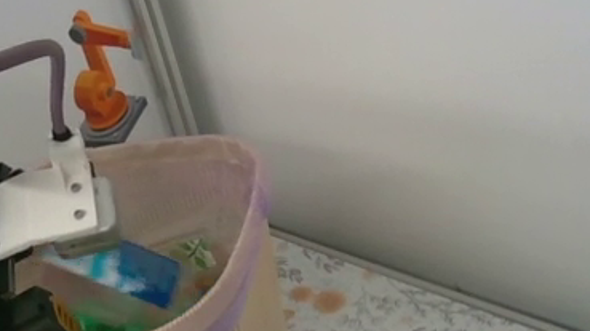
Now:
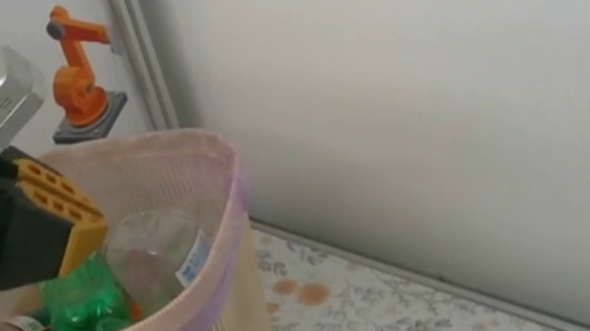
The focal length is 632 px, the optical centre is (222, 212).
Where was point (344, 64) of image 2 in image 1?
[364, 73]
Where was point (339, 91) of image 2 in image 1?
[359, 100]
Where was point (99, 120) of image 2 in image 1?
[119, 124]
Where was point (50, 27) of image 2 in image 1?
[72, 32]
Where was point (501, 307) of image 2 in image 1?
[518, 319]
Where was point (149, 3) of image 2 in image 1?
[170, 9]
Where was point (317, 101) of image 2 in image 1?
[336, 109]
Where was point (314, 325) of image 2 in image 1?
out of view
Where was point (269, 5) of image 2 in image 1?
[290, 13]
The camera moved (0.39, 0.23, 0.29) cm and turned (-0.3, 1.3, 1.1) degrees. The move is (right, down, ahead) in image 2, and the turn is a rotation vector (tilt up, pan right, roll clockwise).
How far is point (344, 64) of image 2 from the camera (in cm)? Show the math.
Match in image 1: (364, 73)
Lens distortion: small
Without the rotation = (364, 73) rotated by (0.3, -1.3, -1.1) degrees = (346, 68)
Shift in y = 68 - 64 = 4 px, too small to triangulate
Depth by eye ≈ 70.6 cm
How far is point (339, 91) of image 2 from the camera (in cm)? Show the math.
Match in image 1: (359, 100)
Lens distortion: small
Without the rotation = (359, 100) rotated by (0.3, -1.3, -1.1) degrees = (342, 95)
Shift in y = 95 - 91 = 4 px, too small to triangulate
Depth by eye ≈ 73.4 cm
